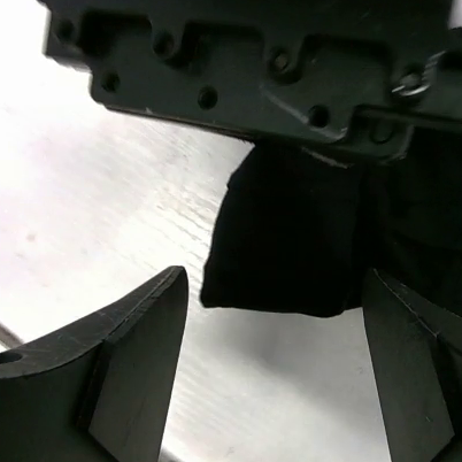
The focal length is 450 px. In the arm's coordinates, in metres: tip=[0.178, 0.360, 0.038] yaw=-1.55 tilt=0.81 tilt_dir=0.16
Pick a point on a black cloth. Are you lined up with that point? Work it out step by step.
Black cloth: pixel (456, 217)
Spot straight below the gripper: (274, 260)
Offset right in the picture ~ 0.064 m
Offset up in the picture ~ 0.018 m
Picture right, in the arm's axes = (cos(yaw), sin(yaw)) = (cos(-1.55), sin(-1.55)) = (0.021, -1.000)
Picture up, in the arm's axes = (-sin(yaw), cos(yaw)) = (1.000, 0.021)
Move = offset right * picture right + offset up * picture up = 0.064 * (0.021, -1.000) + 0.018 * (1.000, 0.021) = (0.019, -0.064) m
Goal = tip + move = (0.178, 0.360) + (0.019, -0.064) = (0.197, 0.296) m
Length of the move = sqrt(0.019**2 + (-0.064)**2) = 0.067 m
Lined up (within 0.02 m)? 0.067 >= 0.02, so no
